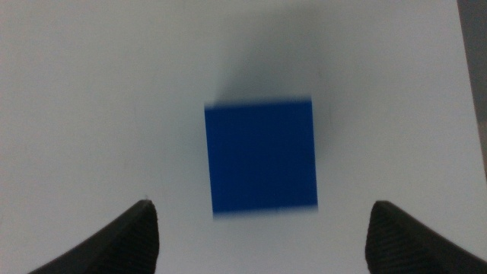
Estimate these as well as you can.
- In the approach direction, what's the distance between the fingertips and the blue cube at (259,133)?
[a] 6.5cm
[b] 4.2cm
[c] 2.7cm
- b
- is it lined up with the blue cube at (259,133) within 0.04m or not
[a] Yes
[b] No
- a
